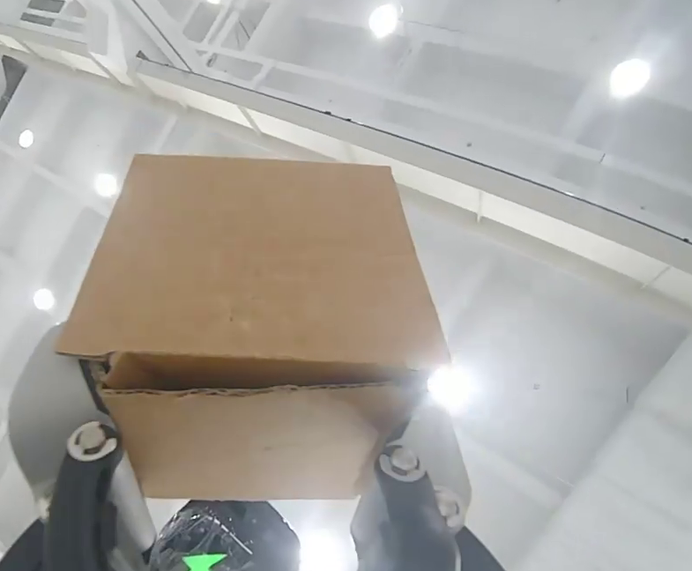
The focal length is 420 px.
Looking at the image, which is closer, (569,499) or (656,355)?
(569,499)

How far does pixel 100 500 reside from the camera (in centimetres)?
6.6

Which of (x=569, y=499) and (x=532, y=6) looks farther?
(x=532, y=6)

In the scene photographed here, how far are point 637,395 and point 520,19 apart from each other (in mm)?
3480

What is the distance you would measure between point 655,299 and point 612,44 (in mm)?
2230

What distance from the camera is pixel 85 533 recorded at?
0.195 ft

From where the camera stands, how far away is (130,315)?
0.09 meters

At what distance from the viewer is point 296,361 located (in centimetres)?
8.7

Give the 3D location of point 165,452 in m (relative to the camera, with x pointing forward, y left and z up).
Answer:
(0.095, 0.044, -0.041)

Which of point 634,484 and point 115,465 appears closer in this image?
point 115,465

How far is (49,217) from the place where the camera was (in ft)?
16.06

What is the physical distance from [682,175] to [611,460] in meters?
2.50

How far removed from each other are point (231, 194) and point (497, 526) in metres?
3.84

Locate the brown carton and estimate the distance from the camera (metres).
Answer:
(251, 273), 0.101 metres

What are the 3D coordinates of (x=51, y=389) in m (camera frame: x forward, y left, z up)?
(0.077, 0.062, -0.021)

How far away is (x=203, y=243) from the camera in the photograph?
0.11 meters

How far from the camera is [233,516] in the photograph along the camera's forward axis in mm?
428

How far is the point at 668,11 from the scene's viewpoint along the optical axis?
4.28m
